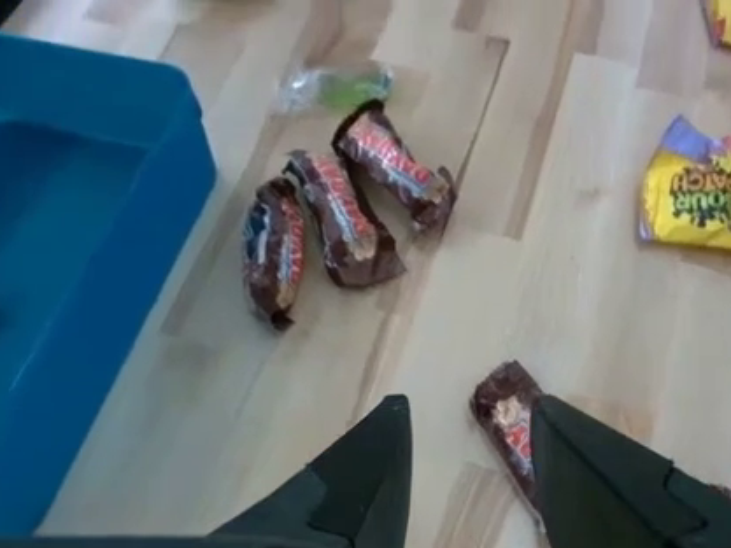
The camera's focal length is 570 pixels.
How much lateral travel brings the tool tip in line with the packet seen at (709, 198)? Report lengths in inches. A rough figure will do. right 6
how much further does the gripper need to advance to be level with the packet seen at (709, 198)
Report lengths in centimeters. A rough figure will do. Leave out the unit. 22
